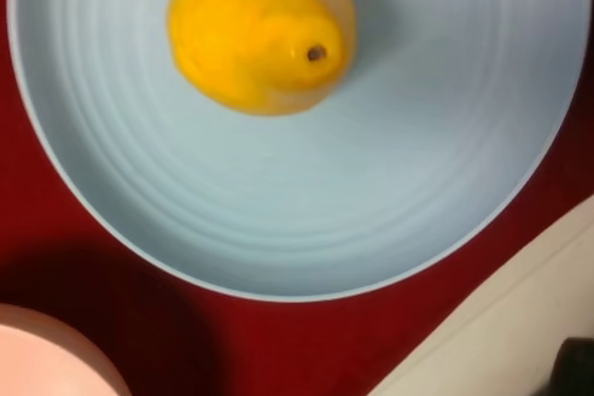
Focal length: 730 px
Question: Please report the distance between the fingertips and the fruit.
[a] 320 millimeters
[b] 222 millimeters
[c] 154 millimeters
Answer: c

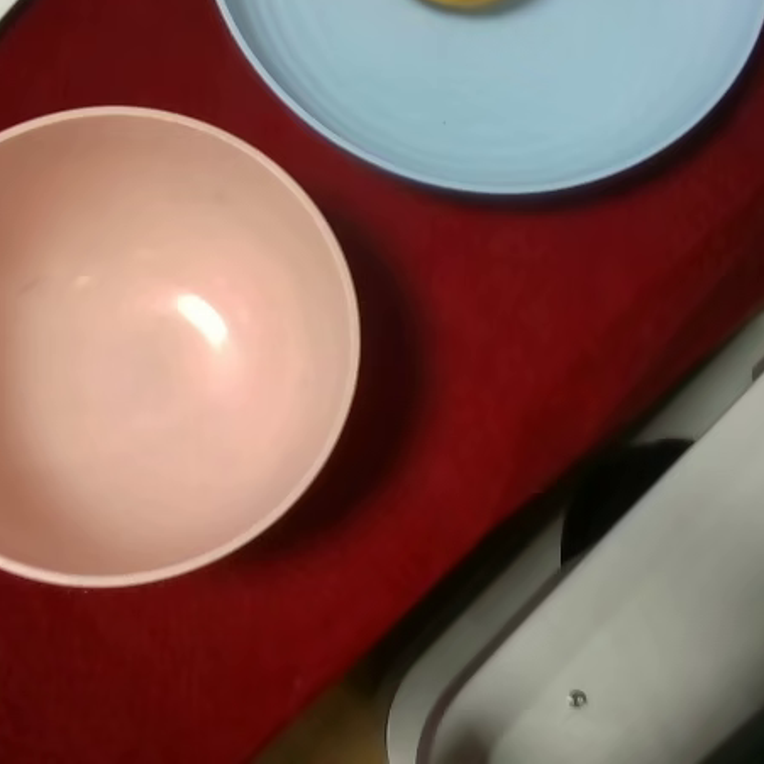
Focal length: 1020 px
Question: Please report the distance between the fingertips and the plate at (556, 87).
[a] 326 millimeters
[b] 154 millimeters
Answer: a

